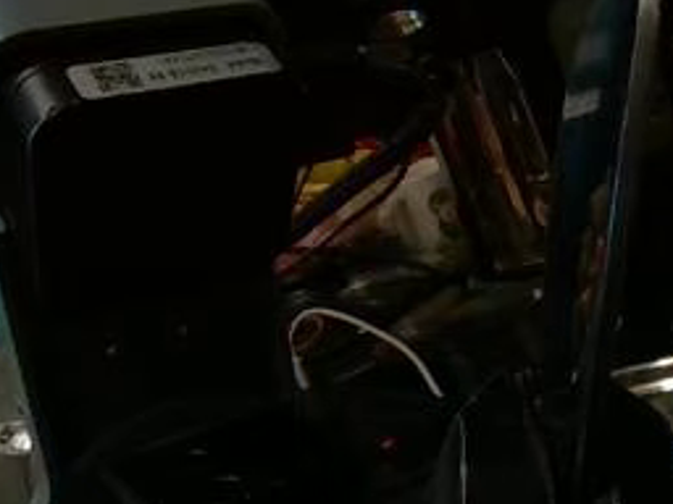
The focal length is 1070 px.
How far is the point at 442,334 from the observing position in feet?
2.145

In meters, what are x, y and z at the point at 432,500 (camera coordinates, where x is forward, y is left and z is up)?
(0.082, -0.008, -0.019)

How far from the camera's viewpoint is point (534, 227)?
65.6cm

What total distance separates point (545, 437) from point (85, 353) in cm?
12.2

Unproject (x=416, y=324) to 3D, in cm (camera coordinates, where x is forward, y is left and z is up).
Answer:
(68.4, -5.2, -4.6)

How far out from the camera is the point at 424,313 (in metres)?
0.697

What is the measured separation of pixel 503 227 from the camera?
0.668 meters

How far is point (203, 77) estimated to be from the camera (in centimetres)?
16.8

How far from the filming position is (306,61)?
19.0 cm

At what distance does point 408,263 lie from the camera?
792mm

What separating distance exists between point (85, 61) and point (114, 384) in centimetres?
6.1

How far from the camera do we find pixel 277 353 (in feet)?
0.708

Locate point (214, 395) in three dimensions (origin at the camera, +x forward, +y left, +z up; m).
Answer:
(0.207, 0.023, -0.027)

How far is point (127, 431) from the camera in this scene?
0.195 meters
